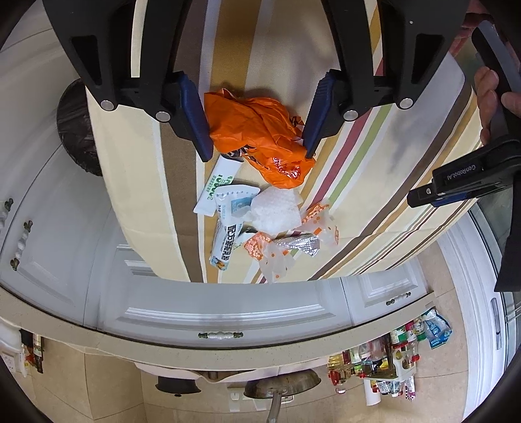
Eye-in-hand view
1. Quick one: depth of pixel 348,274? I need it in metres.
0.497
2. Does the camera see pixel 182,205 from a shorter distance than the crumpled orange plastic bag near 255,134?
no
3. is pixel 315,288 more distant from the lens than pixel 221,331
yes
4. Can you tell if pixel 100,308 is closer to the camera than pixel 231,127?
no
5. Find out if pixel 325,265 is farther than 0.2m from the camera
yes
